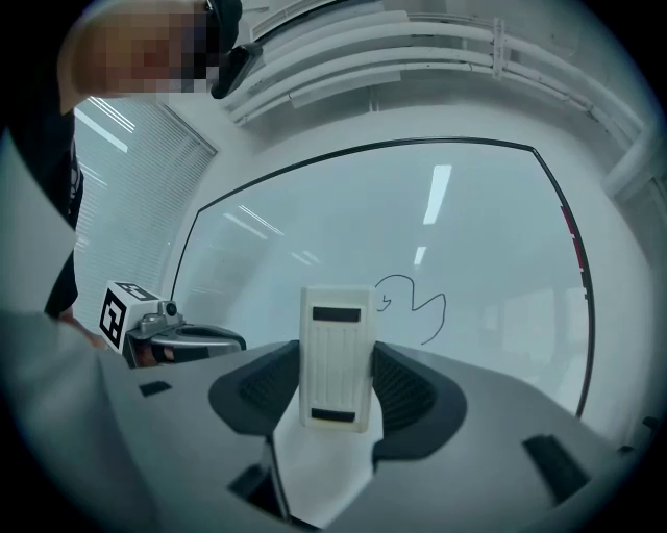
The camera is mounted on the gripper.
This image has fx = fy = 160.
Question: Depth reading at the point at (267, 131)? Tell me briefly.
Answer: 134 centimetres from the camera.

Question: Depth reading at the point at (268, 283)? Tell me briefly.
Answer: 30 centimetres from the camera.

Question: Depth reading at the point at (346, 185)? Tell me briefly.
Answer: 30 centimetres from the camera.

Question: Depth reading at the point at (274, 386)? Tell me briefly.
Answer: 7 centimetres from the camera.

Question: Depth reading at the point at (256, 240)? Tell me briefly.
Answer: 35 centimetres from the camera.

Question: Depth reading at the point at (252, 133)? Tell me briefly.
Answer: 120 centimetres from the camera.

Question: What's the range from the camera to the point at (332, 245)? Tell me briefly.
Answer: 27 centimetres or so.

